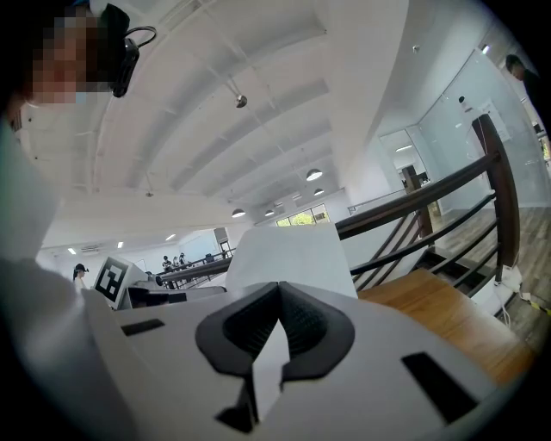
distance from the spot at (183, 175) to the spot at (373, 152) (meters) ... 5.34
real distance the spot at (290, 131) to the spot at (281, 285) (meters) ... 4.13
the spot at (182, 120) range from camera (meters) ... 1.95
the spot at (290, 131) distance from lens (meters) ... 3.32
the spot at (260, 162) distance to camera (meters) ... 4.21
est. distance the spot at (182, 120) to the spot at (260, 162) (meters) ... 2.65
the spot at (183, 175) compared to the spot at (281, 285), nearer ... spot at (281, 285)
